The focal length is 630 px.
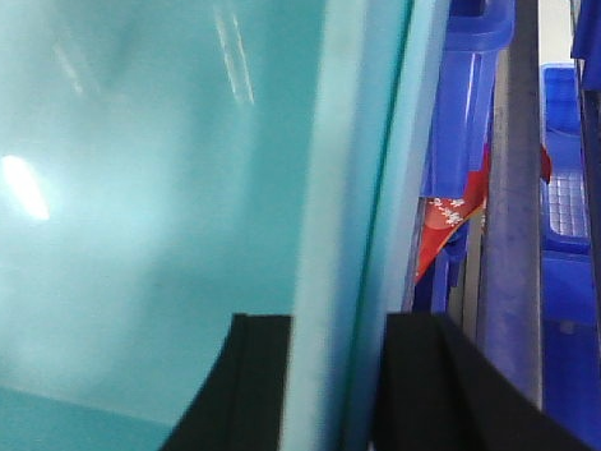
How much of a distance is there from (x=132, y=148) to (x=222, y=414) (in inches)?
6.10

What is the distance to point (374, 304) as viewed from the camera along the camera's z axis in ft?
0.317

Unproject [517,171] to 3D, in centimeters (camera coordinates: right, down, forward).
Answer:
(15.4, -3.8, 43.6)

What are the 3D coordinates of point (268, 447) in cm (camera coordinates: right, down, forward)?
(-0.4, 2.7, 7.8)

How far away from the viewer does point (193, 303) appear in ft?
0.727

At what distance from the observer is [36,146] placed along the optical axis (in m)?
0.224

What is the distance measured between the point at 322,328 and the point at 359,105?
0.100 ft

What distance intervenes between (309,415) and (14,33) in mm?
200

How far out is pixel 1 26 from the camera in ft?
0.740

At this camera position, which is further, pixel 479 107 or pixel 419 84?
pixel 479 107

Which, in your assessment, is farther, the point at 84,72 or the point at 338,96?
the point at 84,72

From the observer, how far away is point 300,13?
0.229 meters

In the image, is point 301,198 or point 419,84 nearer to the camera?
point 419,84

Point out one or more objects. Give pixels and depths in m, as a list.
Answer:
- teal wall (118,127): 0.222 m

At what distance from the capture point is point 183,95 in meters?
0.219

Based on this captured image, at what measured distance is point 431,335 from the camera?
0.100 m

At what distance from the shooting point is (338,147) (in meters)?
0.083

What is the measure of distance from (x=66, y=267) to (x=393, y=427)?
0.167 meters
